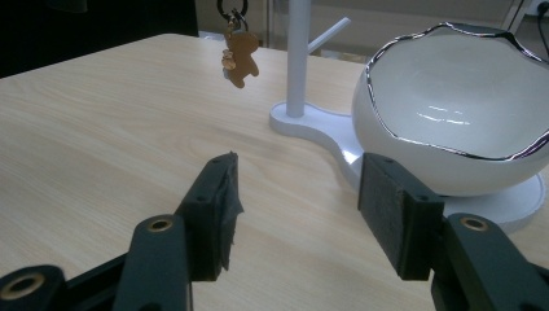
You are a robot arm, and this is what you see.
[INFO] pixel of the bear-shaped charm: column 238, row 58
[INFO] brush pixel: Not found.
